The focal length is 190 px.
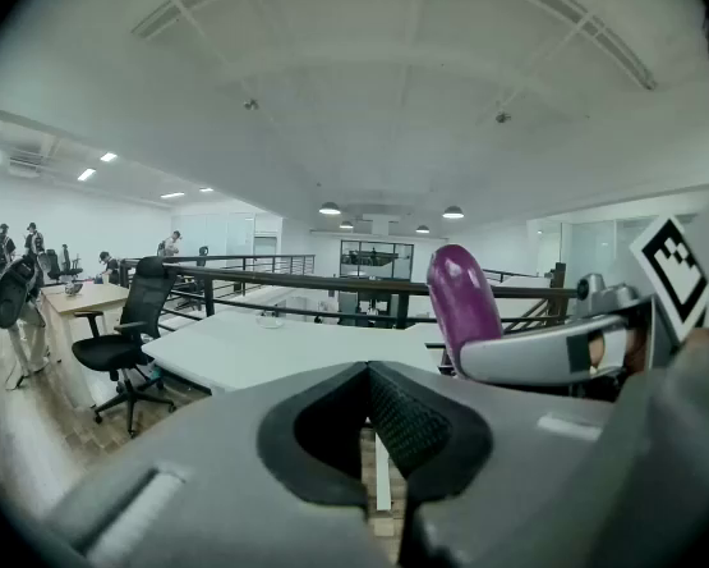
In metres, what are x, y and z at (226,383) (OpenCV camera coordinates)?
(-0.402, 0.314, 0.519)

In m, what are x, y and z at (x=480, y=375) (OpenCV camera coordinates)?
(0.076, 0.057, 0.098)

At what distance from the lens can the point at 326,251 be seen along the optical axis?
24.208 ft

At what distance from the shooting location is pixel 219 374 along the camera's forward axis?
0.553 meters

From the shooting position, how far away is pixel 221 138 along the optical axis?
216.5 centimetres

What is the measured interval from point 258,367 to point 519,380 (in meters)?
0.736

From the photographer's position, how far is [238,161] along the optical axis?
8.918 ft

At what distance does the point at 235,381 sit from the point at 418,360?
2.273 feet

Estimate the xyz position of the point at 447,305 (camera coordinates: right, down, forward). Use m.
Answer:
(0.069, 0.016, 0.133)

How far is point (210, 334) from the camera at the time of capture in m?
0.793

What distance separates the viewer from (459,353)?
118mm

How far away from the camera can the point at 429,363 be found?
0.746 meters

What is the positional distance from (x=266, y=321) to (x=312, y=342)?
324 mm

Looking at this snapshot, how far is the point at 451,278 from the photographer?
135 mm

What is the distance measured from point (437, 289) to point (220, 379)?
2.305ft

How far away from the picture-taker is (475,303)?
12.2cm
